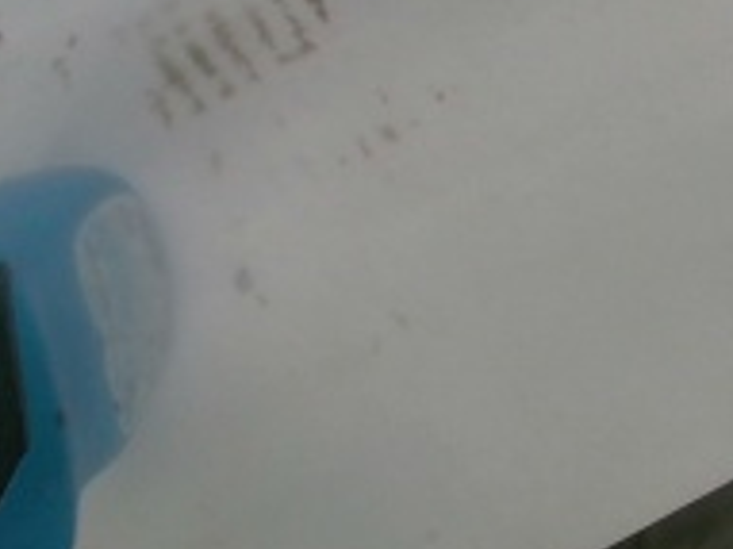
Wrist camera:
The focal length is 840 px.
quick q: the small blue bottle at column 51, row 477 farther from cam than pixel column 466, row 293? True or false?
false
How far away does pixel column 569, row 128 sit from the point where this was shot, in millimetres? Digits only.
308
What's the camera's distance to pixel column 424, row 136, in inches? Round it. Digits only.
12
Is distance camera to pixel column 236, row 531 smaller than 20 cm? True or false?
false
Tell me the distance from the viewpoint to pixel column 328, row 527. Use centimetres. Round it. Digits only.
32
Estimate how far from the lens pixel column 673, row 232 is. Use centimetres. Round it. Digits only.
32
